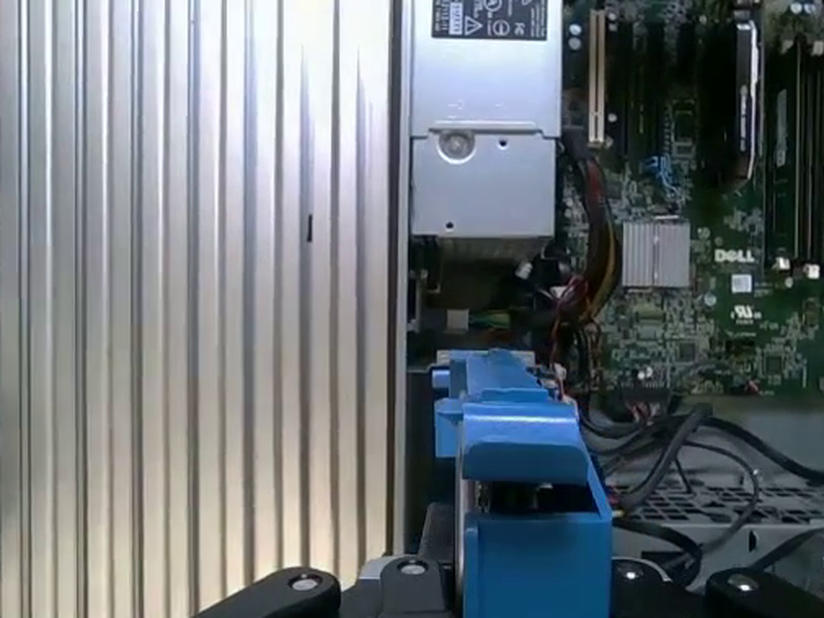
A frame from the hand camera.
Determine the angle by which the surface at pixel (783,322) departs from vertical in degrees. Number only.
88

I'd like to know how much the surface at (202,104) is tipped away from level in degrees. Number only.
0

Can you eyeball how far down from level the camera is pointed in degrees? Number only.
86

